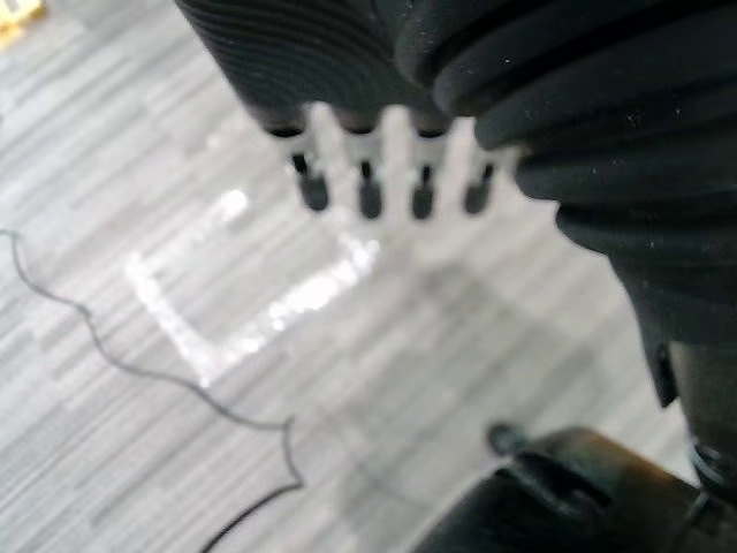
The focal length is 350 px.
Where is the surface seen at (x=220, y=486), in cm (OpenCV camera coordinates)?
(-26.8, 34.0, 59.6)

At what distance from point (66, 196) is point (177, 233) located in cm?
34.2

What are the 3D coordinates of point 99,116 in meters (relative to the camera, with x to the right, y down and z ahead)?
(-0.716, -0.433, 0.904)

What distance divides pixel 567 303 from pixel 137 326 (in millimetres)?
810

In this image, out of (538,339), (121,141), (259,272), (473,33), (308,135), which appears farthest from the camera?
(121,141)

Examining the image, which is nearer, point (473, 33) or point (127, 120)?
point (473, 33)

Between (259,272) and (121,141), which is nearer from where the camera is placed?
(259,272)

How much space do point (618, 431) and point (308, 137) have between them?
61.2 cm

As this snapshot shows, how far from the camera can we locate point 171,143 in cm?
83.9

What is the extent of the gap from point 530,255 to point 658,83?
557mm

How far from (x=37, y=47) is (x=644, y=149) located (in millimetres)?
1572

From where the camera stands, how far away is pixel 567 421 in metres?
0.535

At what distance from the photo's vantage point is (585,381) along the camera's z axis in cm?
54.5

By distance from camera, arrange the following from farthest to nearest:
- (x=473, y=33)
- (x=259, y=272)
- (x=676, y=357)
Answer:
(x=259, y=272) > (x=676, y=357) > (x=473, y=33)

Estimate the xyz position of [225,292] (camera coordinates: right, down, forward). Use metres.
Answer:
(-0.306, 0.012, 0.701)

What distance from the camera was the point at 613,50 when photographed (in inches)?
3.52

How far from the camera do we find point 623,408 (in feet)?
1.730

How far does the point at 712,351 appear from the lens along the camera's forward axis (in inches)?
5.27

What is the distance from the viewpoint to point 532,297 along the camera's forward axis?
0.593 metres

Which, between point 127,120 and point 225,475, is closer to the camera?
point 225,475

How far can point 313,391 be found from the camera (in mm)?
615

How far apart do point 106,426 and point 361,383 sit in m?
0.492

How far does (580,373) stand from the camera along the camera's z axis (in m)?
0.549
